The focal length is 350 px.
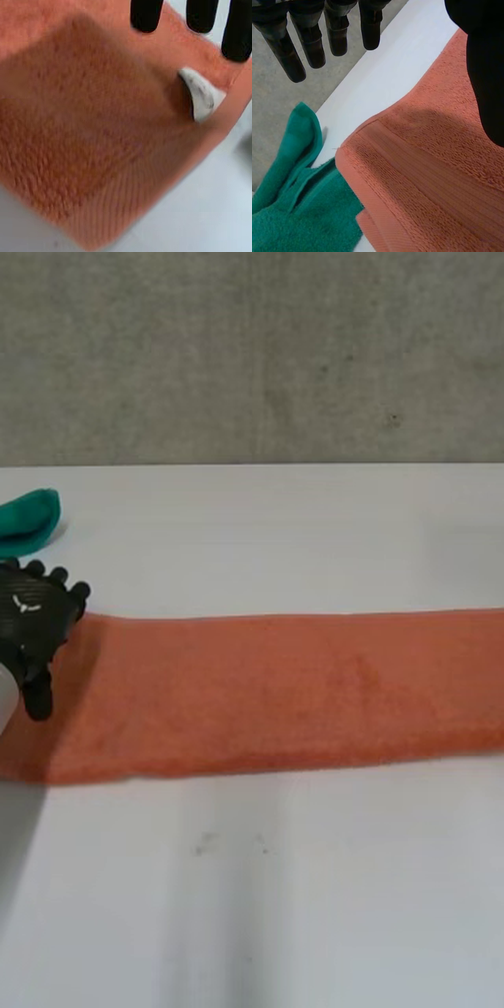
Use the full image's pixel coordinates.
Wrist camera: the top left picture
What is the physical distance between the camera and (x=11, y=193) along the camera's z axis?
0.13 m

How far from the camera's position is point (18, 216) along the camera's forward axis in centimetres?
12.5

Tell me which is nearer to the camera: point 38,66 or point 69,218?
point 69,218

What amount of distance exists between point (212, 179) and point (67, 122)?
9.4 cm

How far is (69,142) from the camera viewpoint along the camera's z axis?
0.15m

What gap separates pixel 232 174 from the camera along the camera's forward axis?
21.4 centimetres

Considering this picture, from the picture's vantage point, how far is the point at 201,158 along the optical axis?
19.8 centimetres

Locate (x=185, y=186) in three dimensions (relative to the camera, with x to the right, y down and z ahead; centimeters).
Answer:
(3.2, 3.2, 18.4)

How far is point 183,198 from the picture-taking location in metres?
0.18

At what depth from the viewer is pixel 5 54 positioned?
0.16 meters

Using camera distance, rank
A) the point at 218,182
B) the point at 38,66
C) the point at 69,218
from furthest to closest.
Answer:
the point at 218,182 → the point at 38,66 → the point at 69,218

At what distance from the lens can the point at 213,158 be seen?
21.2cm

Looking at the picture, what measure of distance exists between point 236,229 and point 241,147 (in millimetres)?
68

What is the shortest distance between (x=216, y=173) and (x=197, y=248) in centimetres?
5.4

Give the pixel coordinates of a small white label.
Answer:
(200,95)

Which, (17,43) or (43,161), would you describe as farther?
(17,43)

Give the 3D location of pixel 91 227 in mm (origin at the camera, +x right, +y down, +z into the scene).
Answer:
(-13, 40, 137)
